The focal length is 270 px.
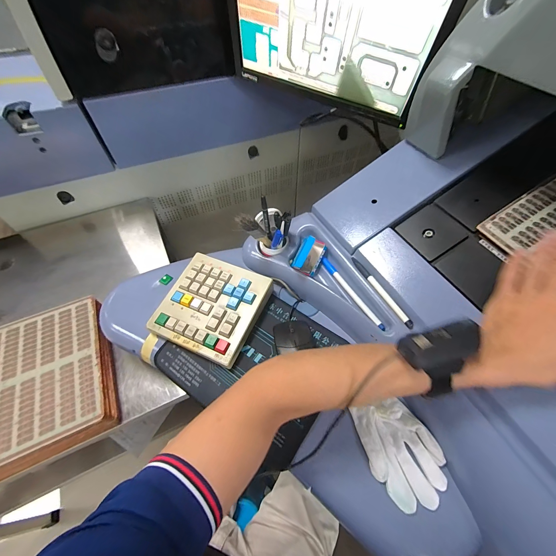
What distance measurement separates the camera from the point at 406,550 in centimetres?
30.9

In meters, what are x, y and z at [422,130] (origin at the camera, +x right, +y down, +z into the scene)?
(0.233, -0.239, 0.432)

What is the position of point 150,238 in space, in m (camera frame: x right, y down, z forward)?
(-0.342, -0.106, 0.718)

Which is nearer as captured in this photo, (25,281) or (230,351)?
(230,351)

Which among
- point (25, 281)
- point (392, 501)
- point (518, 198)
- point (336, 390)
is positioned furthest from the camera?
point (25, 281)

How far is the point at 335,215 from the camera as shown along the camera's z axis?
18.82 inches

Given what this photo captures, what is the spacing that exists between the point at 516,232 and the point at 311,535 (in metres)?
0.56

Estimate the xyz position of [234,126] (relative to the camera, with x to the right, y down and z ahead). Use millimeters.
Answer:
(-119, -413, 733)

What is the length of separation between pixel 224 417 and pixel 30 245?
81.2cm

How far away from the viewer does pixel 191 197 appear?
880 millimetres

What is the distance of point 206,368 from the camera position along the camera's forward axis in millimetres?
409

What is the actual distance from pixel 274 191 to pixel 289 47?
1.698ft

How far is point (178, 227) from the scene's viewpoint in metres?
0.95

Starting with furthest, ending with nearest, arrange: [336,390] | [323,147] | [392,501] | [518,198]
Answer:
1. [323,147]
2. [518,198]
3. [392,501]
4. [336,390]

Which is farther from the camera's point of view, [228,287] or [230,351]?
[228,287]

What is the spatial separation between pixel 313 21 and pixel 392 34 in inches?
5.12

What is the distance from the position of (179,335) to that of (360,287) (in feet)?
0.96

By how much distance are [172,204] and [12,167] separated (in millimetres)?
370

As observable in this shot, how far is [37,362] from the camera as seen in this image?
0.48 meters

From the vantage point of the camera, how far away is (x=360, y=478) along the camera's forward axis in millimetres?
335

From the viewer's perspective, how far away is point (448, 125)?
0.39 metres

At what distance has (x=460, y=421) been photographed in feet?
1.07

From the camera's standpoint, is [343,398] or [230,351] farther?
[230,351]
